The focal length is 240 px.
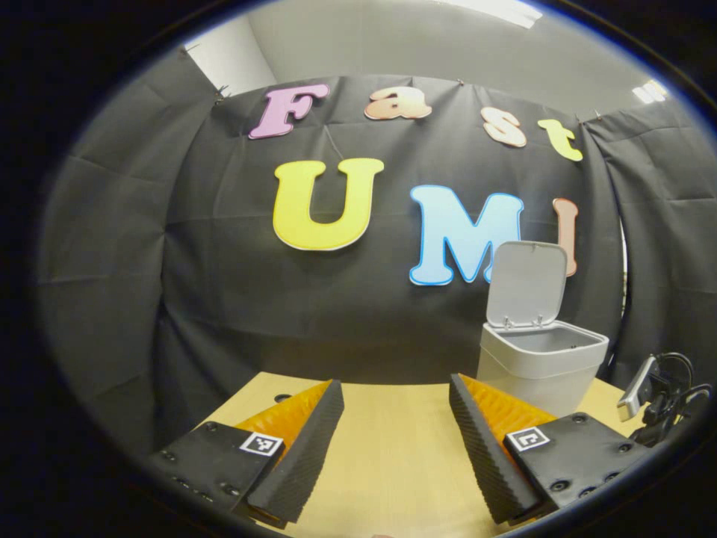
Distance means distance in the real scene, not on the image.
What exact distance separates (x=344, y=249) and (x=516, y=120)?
0.986 meters

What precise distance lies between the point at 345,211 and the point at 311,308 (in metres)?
0.353

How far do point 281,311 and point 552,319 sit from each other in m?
0.780

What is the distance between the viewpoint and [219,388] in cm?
75.9

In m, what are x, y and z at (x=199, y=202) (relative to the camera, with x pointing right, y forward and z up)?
(-0.638, 0.760, 0.300)

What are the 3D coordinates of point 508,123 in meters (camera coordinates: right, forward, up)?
(0.614, 0.693, 0.731)

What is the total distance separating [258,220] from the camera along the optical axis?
0.733 m

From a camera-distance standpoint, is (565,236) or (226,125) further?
(226,125)

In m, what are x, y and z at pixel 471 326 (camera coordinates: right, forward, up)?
(0.360, 0.685, -0.212)

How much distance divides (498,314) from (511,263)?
0.448 feet

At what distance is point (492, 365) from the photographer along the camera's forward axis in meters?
0.358

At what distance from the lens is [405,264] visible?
69.8 cm

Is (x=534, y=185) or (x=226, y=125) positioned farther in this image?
(x=226, y=125)

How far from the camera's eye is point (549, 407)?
0.763 ft

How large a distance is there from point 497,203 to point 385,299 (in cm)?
52.0

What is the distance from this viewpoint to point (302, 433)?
7.8 cm

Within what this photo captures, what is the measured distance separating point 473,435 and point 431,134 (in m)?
0.945

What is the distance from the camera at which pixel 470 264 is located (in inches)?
26.65

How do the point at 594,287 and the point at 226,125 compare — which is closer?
the point at 594,287

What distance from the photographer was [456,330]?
0.688m

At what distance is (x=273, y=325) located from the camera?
2.394ft
